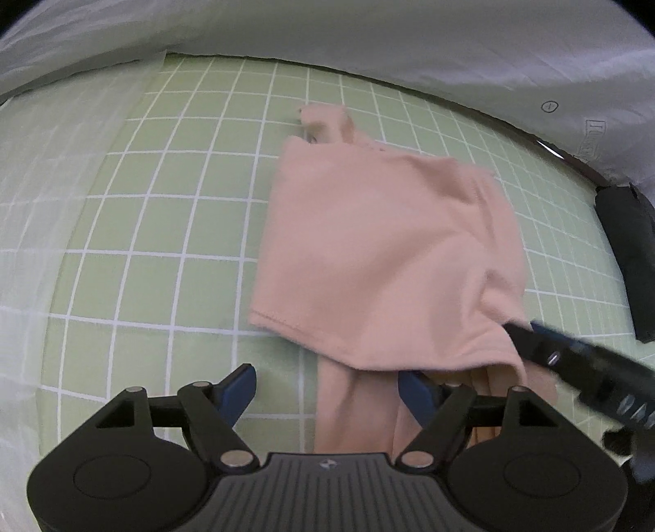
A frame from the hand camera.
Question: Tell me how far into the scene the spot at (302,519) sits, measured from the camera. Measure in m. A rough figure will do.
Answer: 0.04 metres

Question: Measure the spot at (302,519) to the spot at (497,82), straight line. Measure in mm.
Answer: 437 millimetres

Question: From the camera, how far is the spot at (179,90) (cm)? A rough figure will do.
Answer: 23 centimetres

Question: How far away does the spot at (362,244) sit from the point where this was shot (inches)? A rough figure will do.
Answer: 6 inches

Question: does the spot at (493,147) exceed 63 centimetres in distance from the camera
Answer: no

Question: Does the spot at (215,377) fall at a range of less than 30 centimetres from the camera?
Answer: yes

